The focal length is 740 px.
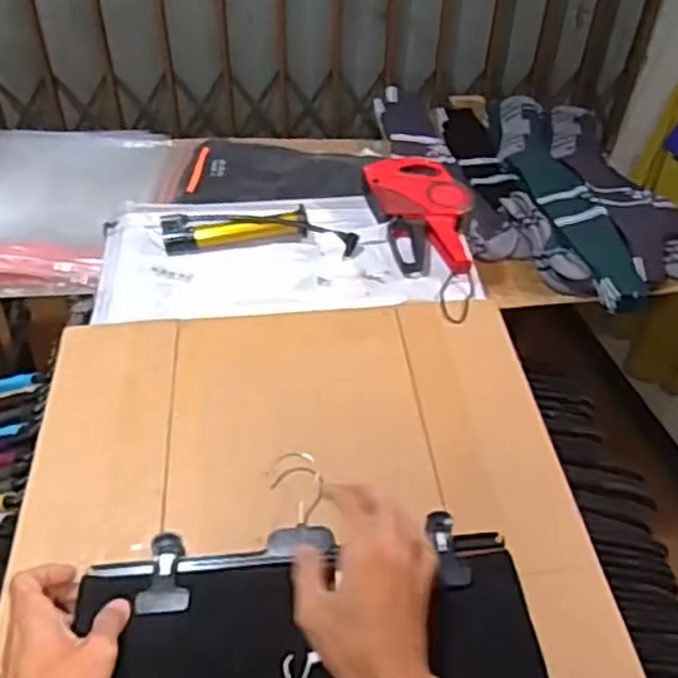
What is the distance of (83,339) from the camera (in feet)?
2.75

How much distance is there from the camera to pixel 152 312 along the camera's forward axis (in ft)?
2.97

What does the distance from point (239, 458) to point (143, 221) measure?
1.316 ft

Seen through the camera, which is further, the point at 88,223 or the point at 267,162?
the point at 267,162

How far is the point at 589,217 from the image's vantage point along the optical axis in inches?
44.01

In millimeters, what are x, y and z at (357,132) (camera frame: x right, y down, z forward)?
(55, -603, 2123)

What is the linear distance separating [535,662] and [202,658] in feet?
0.85

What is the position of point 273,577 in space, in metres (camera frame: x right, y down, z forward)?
(-0.053, 0.195, 0.638)

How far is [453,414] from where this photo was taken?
0.77 meters

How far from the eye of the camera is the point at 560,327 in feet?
6.35

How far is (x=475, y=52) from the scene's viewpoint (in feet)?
6.59

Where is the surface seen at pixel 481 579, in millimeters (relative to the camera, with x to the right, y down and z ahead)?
(121, 201, 634)

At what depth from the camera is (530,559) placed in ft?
2.12

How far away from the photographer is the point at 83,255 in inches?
40.88

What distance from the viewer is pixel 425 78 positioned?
2026mm

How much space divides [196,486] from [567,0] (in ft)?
5.89

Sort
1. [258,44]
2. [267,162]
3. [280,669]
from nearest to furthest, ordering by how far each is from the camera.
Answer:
[280,669], [267,162], [258,44]

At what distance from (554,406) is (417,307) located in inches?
16.95

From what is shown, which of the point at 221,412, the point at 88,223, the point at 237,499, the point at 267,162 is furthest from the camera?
the point at 267,162

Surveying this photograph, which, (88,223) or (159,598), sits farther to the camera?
(88,223)

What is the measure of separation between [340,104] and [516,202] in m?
1.06

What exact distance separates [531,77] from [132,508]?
5.967ft
